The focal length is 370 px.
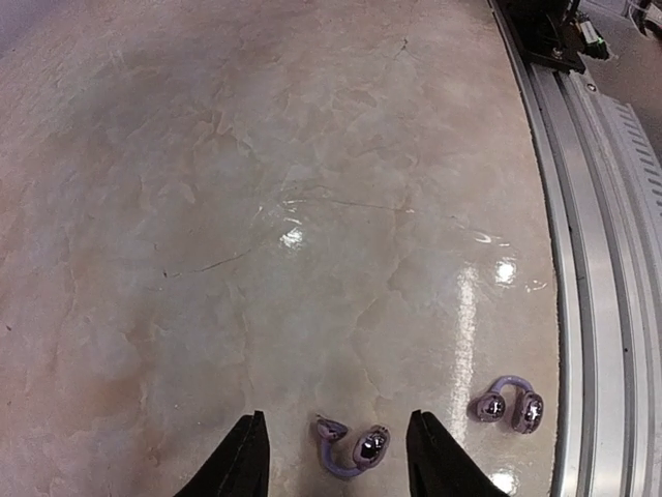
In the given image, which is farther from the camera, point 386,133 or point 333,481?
point 386,133

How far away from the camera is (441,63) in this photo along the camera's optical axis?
0.26 m

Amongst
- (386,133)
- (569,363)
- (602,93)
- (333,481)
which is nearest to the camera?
(333,481)

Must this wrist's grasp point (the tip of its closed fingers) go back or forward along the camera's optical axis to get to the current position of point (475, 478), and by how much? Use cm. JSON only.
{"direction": "back", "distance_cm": 3.6}

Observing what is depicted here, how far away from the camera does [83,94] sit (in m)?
0.26

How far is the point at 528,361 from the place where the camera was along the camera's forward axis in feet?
0.49

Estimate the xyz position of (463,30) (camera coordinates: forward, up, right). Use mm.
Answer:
(296, 212, 128)

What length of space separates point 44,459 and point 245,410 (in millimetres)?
115

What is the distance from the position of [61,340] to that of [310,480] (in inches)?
5.69

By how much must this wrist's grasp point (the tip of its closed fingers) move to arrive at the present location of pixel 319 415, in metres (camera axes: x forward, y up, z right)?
(0.046, -0.018, -0.007)

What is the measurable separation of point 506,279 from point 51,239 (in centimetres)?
26.6

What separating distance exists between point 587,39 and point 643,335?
369 mm

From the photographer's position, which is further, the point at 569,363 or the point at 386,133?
the point at 386,133

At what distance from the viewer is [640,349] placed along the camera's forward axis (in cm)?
14.5

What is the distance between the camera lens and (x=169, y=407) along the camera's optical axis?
0.461ft

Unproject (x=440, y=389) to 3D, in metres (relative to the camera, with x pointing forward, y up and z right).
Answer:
(0.145, -0.060, 0.046)

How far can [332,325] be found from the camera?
16.0 centimetres

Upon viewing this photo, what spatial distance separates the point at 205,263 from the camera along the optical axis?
6.91 inches

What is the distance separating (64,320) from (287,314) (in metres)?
0.12

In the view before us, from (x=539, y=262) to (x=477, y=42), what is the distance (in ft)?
0.75

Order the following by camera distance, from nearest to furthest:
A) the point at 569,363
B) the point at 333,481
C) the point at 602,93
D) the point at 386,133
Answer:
the point at 333,481 < the point at 569,363 < the point at 386,133 < the point at 602,93

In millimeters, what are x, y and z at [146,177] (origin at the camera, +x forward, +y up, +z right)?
(204, 44, -115)

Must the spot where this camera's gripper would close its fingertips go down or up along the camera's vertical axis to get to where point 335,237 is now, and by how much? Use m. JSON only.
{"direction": "up", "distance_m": 0.056}

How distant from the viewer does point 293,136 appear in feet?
0.72

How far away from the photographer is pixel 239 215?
0.19 meters

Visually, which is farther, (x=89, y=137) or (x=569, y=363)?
(x=89, y=137)

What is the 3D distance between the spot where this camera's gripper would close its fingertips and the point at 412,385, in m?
0.06
